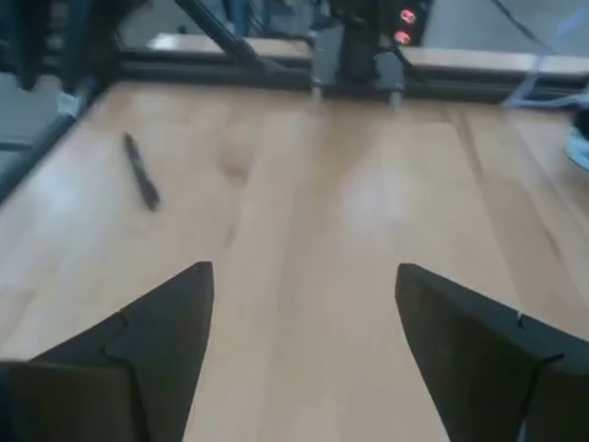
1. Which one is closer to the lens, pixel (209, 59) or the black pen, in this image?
black pen
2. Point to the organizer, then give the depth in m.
not visible
